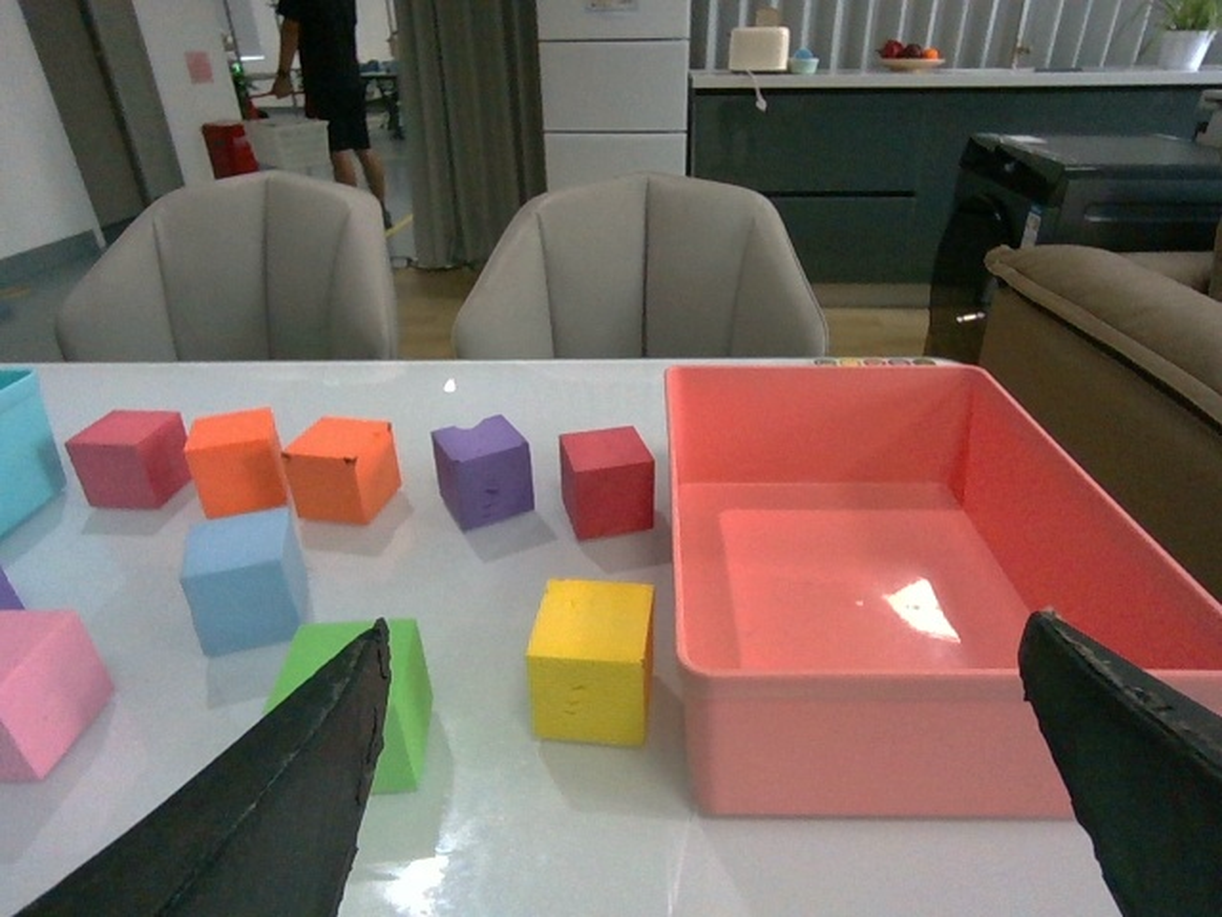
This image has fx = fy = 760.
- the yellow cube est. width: 62mm
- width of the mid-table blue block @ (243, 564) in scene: 72mm
